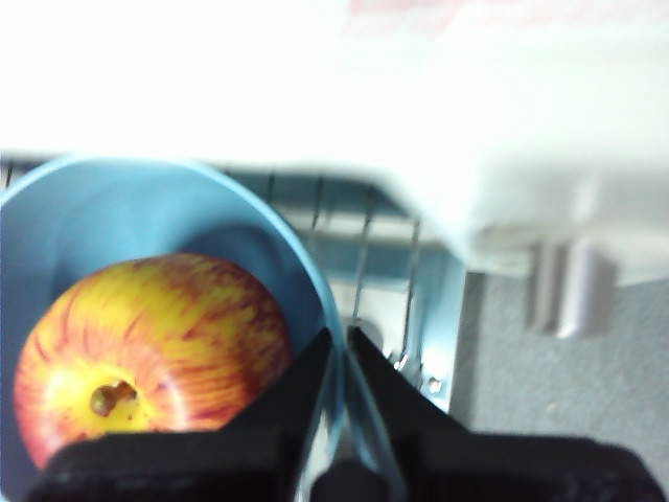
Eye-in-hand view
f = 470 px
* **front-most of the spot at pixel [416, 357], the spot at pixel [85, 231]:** spot at pixel [85, 231]
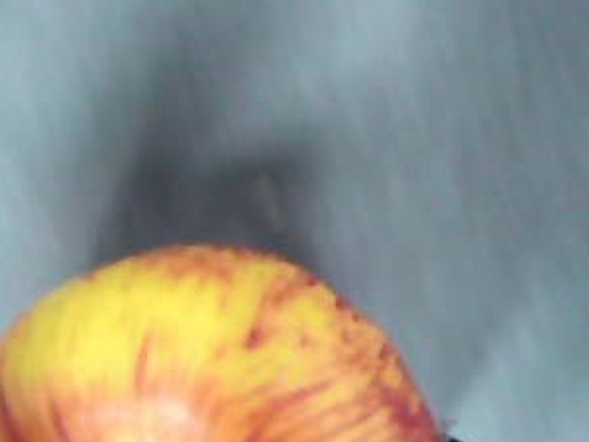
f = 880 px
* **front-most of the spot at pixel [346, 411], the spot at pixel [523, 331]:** spot at pixel [346, 411]
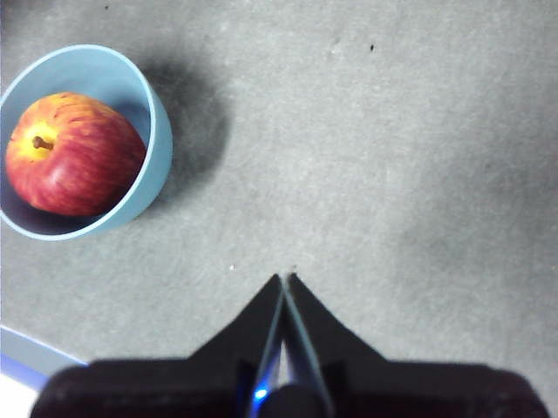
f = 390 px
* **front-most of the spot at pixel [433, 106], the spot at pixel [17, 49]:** spot at pixel [433, 106]
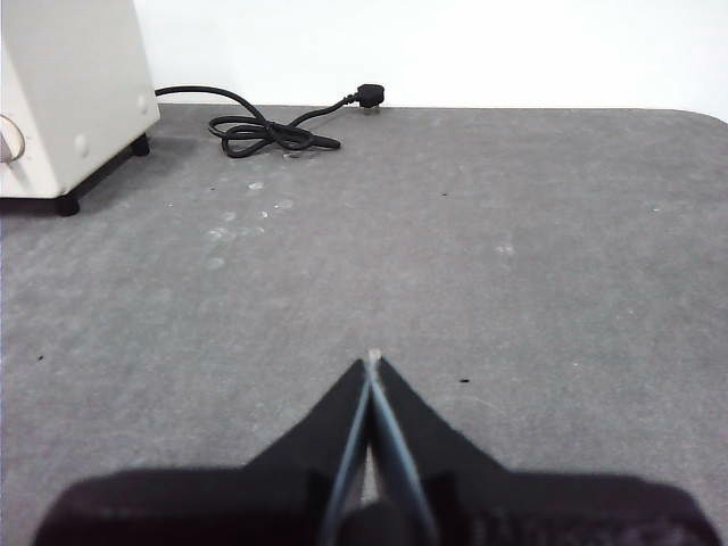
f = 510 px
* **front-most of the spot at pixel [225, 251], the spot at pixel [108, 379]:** spot at pixel [108, 379]
